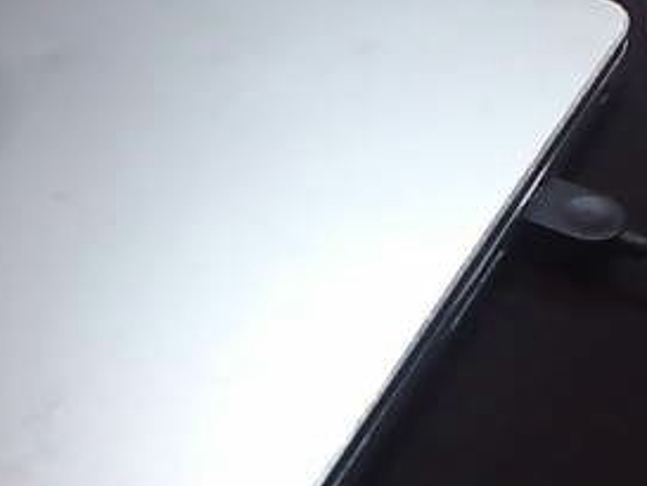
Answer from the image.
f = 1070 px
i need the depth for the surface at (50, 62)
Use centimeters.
I'd estimate 26.2 cm.
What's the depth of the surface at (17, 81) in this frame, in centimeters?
Roughly 25.7 cm.
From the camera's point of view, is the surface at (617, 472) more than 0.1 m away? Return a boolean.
true
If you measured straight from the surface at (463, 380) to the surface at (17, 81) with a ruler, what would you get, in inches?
4.9 in or so.
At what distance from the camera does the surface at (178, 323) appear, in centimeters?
The camera is 20.1 cm from the surface at (178, 323).
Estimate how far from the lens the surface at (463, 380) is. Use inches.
Roughly 8.2 in from the viewpoint.
